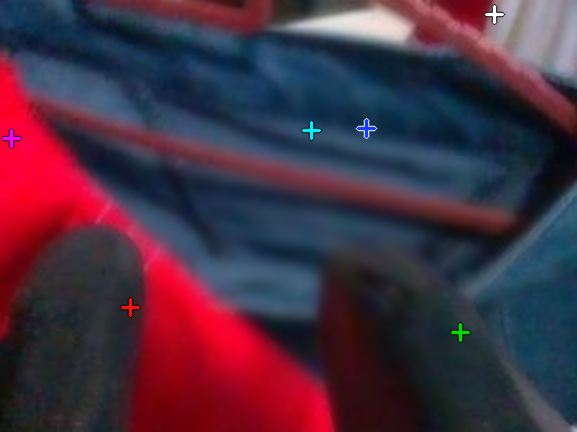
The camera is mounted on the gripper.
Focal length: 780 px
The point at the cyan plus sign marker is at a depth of 10 in.
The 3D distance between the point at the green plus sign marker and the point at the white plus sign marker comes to 15 in.
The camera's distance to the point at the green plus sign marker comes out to 3 in.
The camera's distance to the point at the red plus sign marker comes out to 3 in.
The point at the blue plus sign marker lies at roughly 10 in from the camera.
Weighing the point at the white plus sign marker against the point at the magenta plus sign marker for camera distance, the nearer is the point at the magenta plus sign marker.
